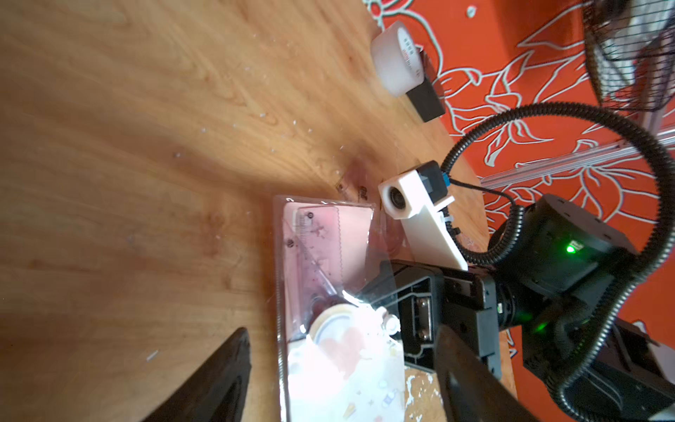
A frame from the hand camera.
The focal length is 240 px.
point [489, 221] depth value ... 854 millimetres
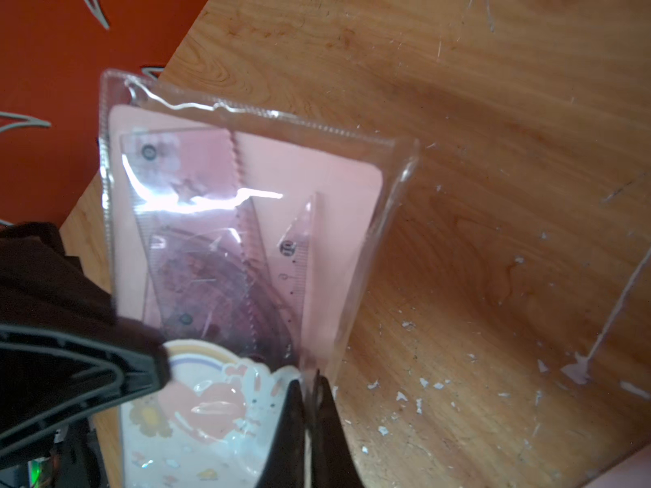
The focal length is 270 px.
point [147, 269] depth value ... 78 millimetres
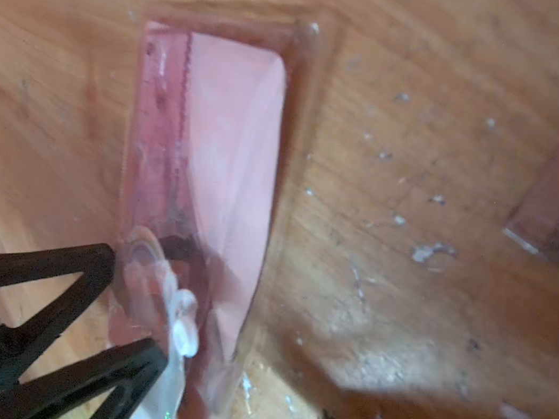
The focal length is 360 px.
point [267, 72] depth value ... 101 millimetres
